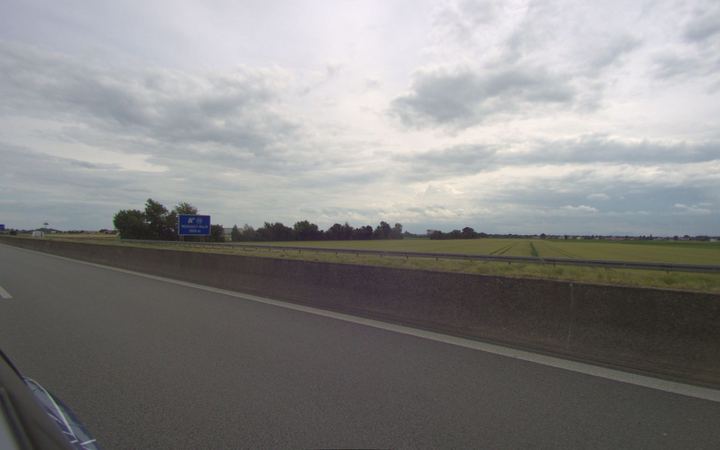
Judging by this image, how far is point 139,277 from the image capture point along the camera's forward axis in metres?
12.1

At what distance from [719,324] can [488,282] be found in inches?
92.0

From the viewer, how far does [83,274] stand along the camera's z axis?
43.3 feet

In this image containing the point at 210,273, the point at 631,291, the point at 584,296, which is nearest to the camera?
the point at 631,291

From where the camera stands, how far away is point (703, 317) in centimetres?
378

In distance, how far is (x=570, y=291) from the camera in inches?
180

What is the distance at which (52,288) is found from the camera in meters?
10.00

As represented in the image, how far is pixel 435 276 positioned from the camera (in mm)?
5808

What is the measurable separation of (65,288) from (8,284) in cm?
263

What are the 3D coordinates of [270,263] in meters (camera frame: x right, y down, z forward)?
(-1.97, 0.90, 8.76)

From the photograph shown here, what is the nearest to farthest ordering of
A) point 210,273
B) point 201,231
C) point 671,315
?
point 671,315 < point 210,273 < point 201,231

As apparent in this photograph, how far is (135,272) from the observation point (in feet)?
44.5

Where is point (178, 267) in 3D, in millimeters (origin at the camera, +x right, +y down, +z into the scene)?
(-5614, 1356, 11918)

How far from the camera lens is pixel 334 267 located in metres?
7.29

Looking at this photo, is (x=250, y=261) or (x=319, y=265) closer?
(x=319, y=265)

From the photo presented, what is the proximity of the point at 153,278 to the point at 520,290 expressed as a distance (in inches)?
437

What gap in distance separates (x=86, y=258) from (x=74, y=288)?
35.4ft

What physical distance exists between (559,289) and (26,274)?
665 inches

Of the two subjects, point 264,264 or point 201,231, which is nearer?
point 264,264

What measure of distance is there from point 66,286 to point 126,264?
4.80 metres

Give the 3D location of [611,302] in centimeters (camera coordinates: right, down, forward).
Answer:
(296, 88, 430)

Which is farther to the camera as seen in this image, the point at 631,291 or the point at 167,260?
the point at 167,260

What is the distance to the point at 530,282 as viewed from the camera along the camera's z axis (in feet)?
16.0
